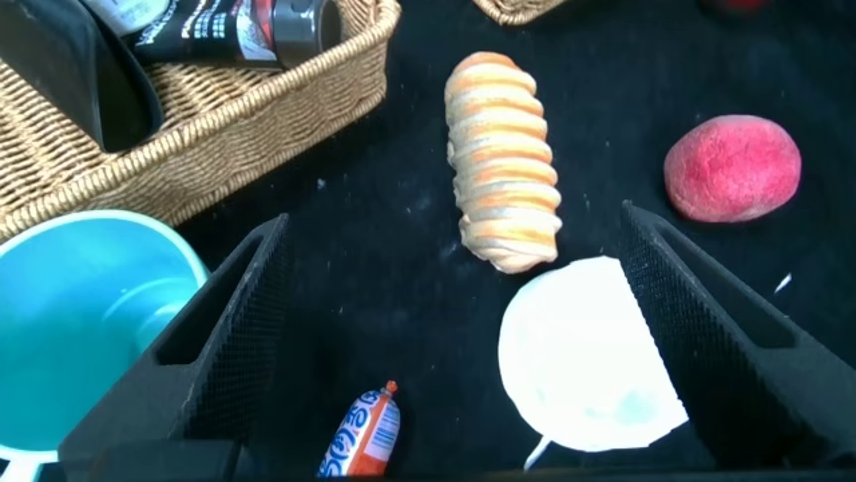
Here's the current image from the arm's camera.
(1) The lid at [308, 19] is how far from the camera? Roughly is fine. Say it as you would aloud.
Solution: Twenty-four centimetres
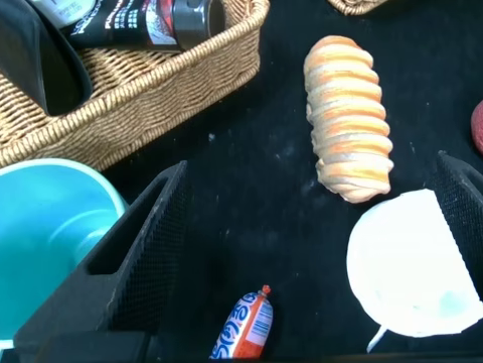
(2) The lid at [198, 14] is how far from the camera? Roughly is fine. Say it as you would aloud.
Solution: Twenty-four centimetres
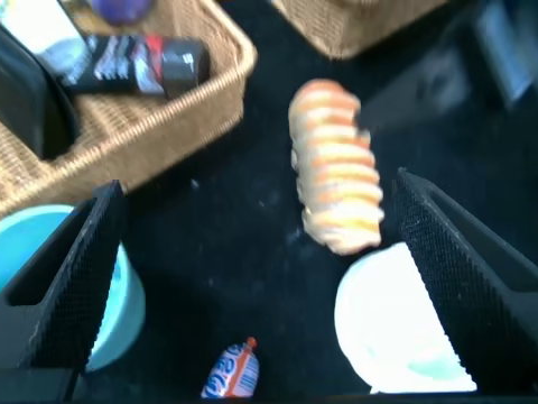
(3) The ridged bread roll at [333, 158] is how far from the camera? Roughly is fine. Say it as you would aloud.
Solution: Twenty-seven centimetres
